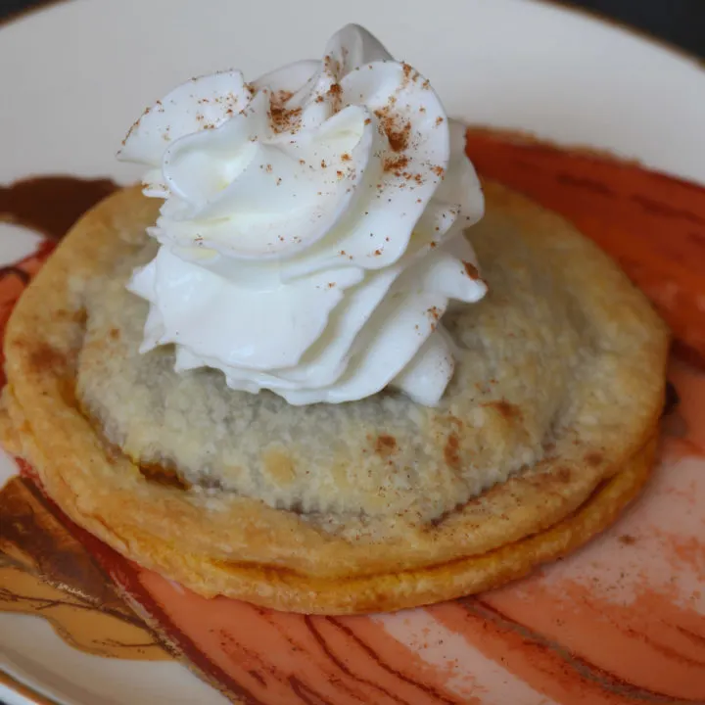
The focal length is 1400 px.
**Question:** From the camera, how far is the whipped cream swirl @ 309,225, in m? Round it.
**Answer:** 0.20 metres from the camera.

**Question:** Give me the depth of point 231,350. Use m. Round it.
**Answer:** Looks like 0.20 metres.

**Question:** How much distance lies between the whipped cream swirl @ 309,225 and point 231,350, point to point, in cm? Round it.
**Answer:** Around 2 centimetres, point to point.

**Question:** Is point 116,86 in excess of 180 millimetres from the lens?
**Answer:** yep

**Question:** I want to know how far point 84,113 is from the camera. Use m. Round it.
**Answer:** Somewhere near 0.28 metres.

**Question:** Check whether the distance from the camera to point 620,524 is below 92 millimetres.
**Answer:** nope

